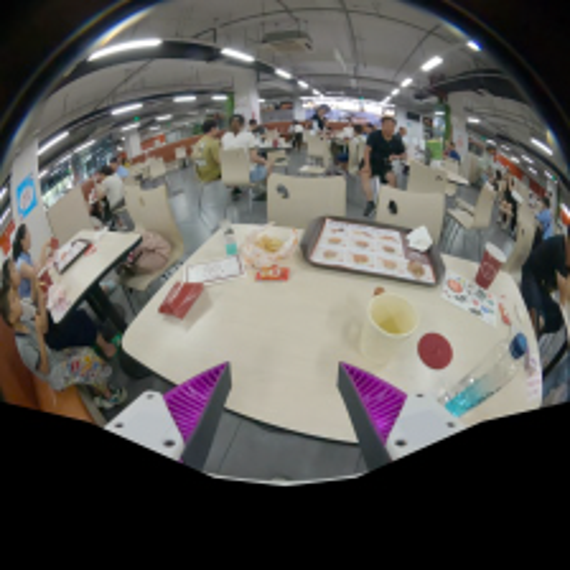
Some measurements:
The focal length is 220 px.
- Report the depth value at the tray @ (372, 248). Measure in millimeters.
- about 628 millimeters
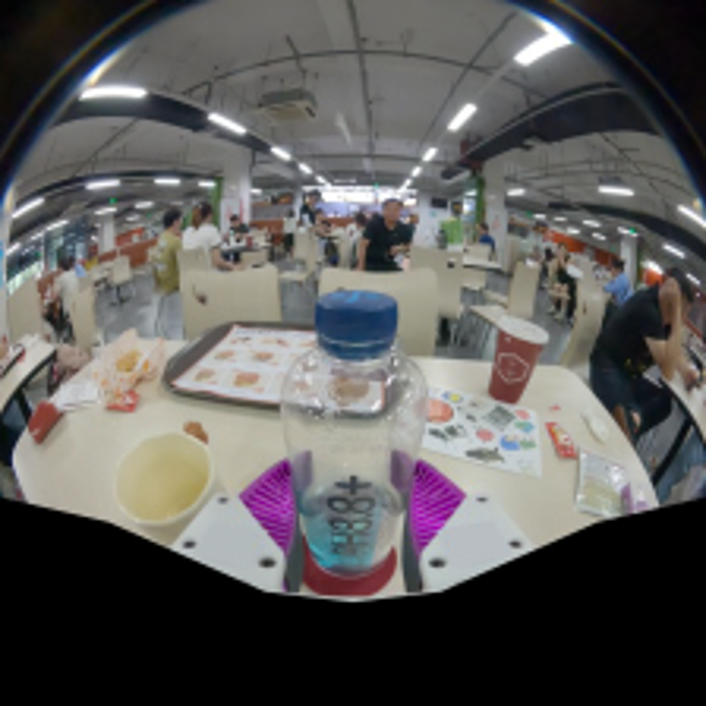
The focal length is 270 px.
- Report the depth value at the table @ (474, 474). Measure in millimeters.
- about 281 millimeters
